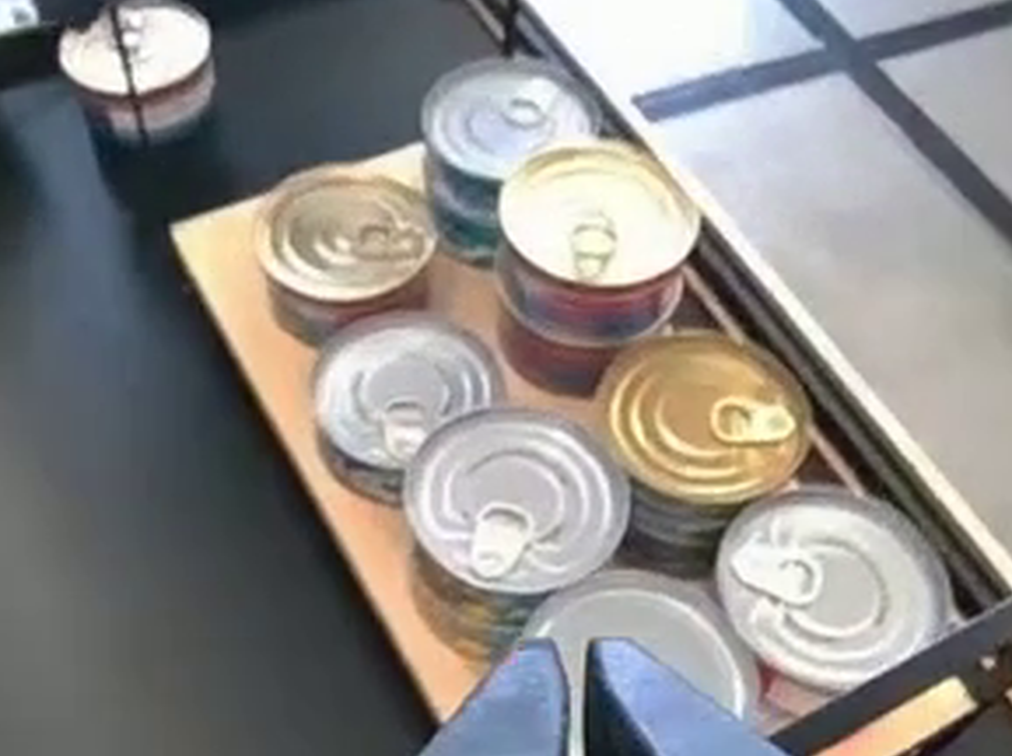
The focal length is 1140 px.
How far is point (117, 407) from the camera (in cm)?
57.8
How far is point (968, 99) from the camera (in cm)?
200.4
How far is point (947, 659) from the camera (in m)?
0.325
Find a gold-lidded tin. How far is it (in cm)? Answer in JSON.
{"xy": [344, 229], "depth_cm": 53.5}
